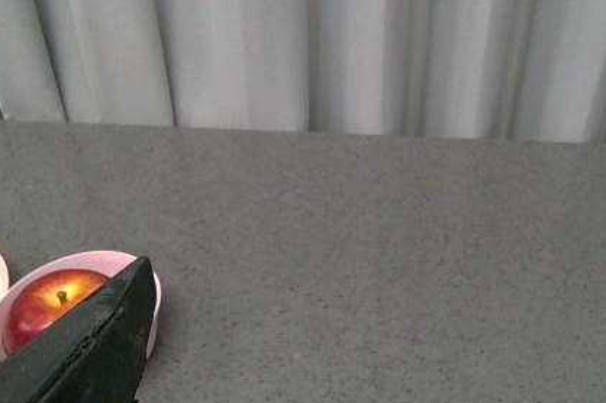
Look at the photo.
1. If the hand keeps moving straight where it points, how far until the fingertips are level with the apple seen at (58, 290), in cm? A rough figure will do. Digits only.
23
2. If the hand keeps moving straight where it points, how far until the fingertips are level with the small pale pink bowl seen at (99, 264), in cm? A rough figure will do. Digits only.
28
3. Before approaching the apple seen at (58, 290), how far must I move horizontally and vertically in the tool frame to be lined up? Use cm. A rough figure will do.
left 21 and down 23
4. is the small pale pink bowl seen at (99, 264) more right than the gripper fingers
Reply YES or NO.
NO.
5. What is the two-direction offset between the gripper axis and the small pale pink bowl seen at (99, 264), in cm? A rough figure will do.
left 20 and down 25
